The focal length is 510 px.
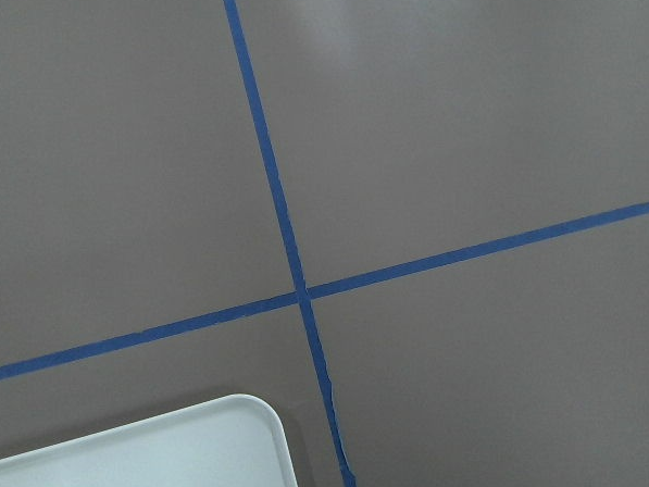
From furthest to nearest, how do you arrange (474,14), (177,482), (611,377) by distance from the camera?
(474,14), (611,377), (177,482)

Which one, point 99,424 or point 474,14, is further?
point 474,14

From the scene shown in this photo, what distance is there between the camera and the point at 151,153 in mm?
426

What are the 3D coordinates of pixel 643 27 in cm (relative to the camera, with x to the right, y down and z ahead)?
(29.0, -19.7, 45.9)

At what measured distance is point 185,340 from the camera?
403 mm

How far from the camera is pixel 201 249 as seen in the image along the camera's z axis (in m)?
0.415

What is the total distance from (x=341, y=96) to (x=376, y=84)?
0.033 m

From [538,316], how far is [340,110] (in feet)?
0.786

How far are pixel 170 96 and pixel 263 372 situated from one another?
0.246m

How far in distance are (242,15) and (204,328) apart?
0.274 m

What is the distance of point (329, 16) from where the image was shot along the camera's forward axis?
1.478 feet

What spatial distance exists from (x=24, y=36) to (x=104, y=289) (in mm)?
235

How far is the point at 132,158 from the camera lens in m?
0.424

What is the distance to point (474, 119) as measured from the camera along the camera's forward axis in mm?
440

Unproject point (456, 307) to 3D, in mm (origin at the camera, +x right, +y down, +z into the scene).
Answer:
(108, 52, 414)

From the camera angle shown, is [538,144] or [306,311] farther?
[538,144]

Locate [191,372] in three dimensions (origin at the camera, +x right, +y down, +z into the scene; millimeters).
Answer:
(-105, 102, 399)

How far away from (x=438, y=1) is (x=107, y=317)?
1.296ft

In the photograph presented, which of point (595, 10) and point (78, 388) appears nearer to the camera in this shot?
point (78, 388)

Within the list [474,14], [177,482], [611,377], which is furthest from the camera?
[474,14]

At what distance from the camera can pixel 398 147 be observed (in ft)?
1.423

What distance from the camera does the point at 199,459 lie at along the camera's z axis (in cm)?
38.7

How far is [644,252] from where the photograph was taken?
0.427m
